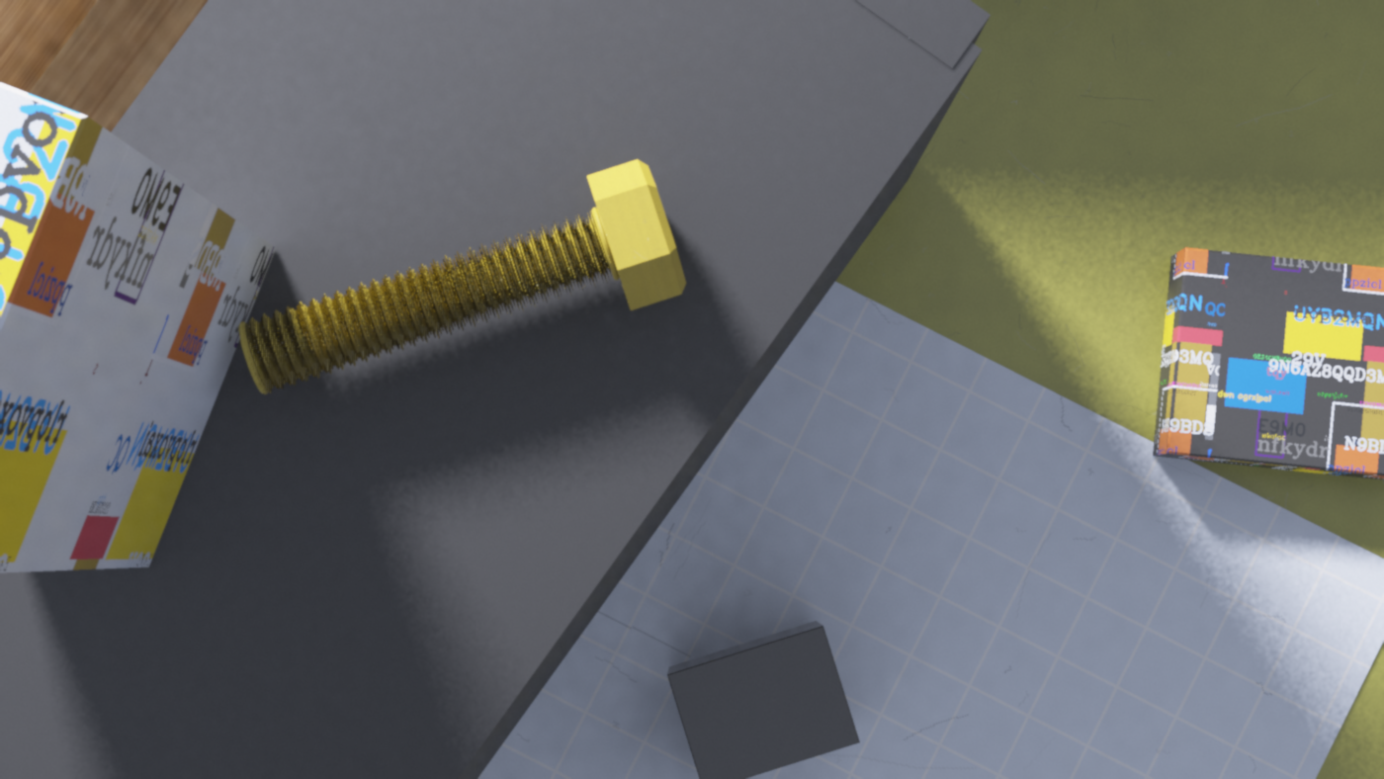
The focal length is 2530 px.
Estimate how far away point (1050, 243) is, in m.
0.89
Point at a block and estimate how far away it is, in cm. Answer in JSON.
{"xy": [762, 704], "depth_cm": 83.0}
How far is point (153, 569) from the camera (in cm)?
65.0
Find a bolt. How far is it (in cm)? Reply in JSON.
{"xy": [463, 291], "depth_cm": 63.3}
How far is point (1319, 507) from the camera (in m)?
0.89
